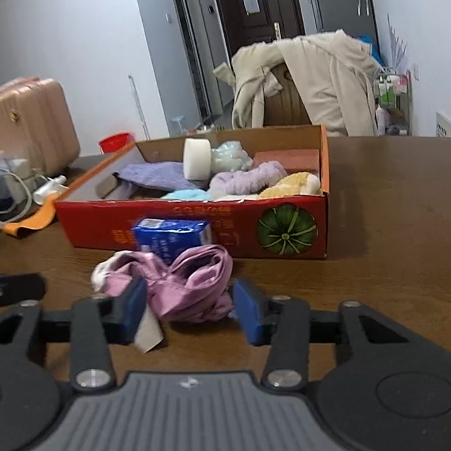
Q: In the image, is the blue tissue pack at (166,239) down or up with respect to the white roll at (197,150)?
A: down
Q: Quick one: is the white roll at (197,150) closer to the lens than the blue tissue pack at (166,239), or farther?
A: farther
